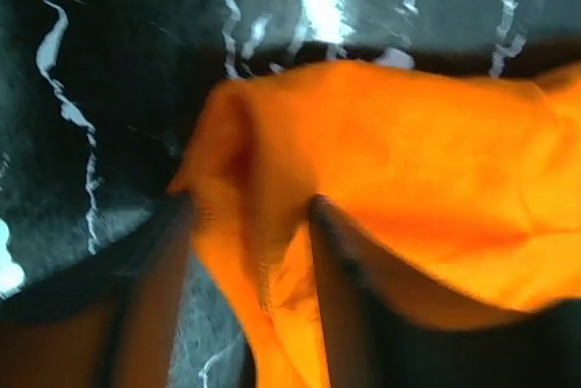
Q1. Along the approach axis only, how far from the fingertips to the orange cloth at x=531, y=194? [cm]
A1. 2.3 centimeters ahead.

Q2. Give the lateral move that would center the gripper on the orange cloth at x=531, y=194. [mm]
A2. 99 millimeters to the right to line up with the orange cloth at x=531, y=194.

